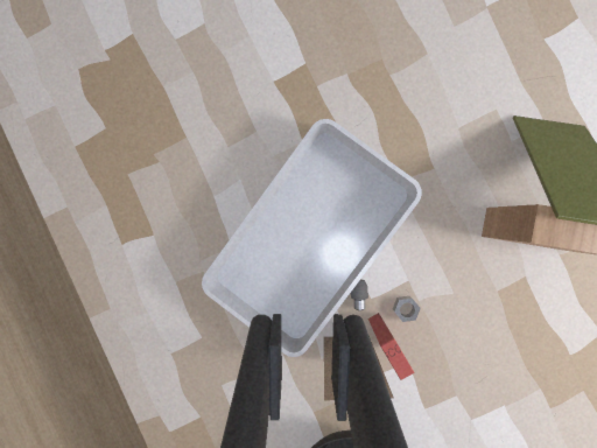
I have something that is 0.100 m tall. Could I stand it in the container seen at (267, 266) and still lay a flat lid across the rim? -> no
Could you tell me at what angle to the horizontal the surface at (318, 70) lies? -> 0°
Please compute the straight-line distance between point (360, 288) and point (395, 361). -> 0.093 m
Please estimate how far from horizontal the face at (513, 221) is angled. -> 90°
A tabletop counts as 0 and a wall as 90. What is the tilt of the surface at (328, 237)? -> 0°
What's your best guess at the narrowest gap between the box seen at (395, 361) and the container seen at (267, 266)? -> 0.044 m
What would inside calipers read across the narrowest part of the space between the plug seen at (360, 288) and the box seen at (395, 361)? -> 0.014 m
